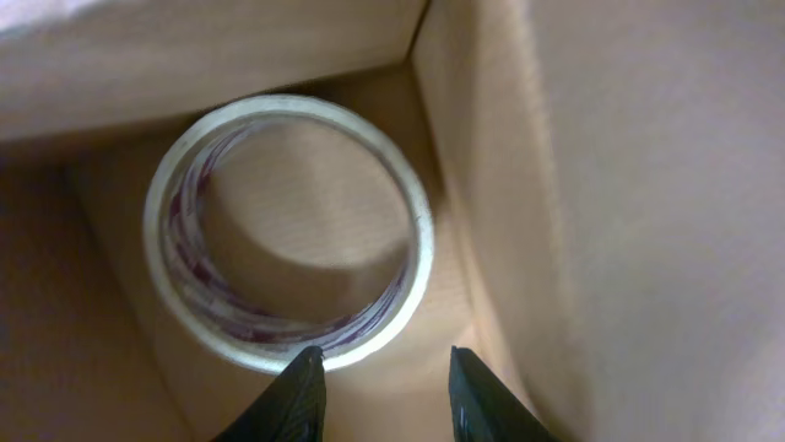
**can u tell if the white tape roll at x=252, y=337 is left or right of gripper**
Left

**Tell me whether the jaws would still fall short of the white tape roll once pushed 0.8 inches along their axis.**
Yes

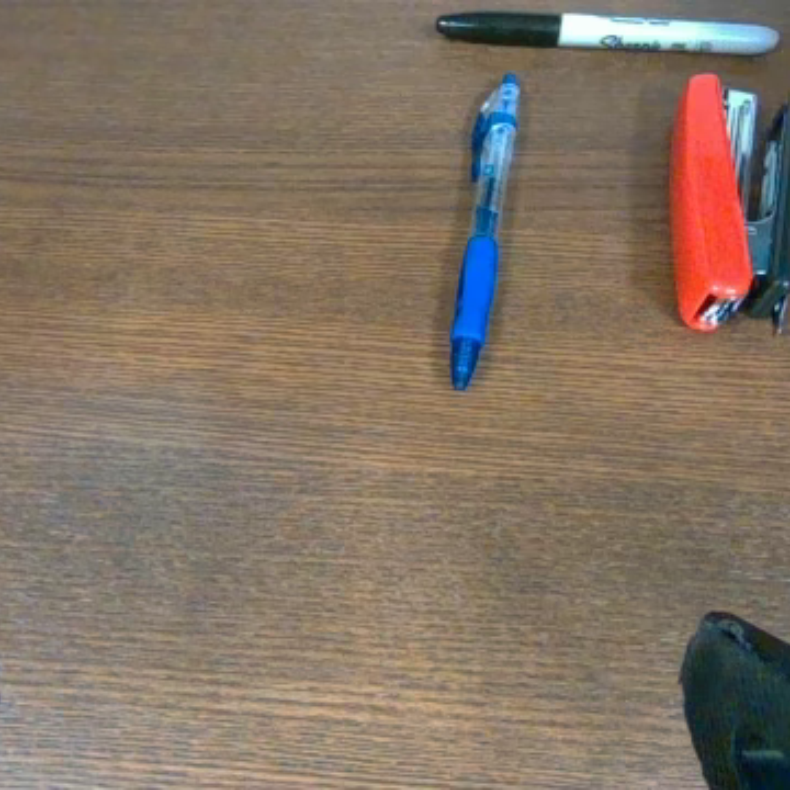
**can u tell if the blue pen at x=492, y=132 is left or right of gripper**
Right

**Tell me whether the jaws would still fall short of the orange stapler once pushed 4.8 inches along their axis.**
Yes

